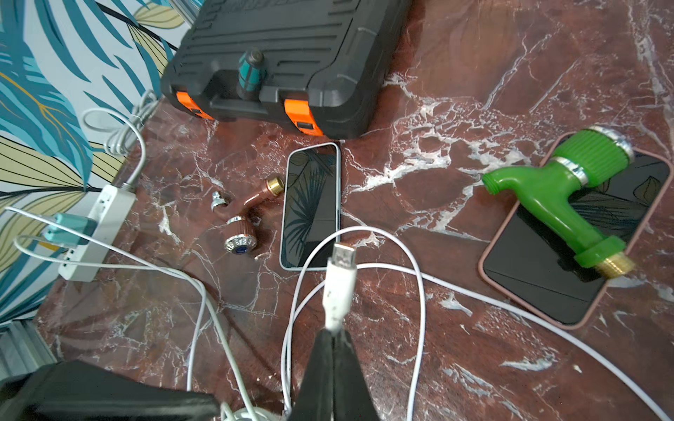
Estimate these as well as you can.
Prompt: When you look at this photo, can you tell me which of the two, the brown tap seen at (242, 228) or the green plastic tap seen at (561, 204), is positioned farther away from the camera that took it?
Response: The brown tap is further.

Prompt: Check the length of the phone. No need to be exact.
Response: That's around 14 centimeters.

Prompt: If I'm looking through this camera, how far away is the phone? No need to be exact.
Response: It's roughly 29 centimeters from the lens.

